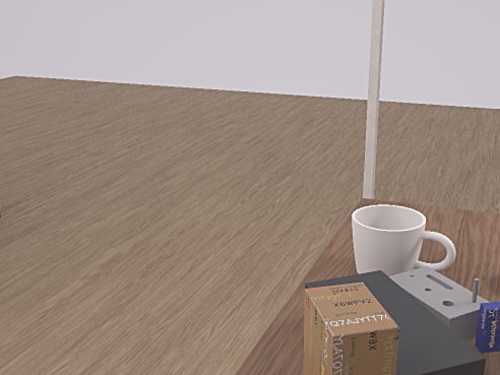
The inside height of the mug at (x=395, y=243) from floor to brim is 7 centimetres.
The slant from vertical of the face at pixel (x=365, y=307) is 90°.
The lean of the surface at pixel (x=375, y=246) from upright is 6°.
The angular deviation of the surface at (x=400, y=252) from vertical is 7°.
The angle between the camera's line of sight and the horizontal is 18°.
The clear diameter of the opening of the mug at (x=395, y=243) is 8 centimetres.
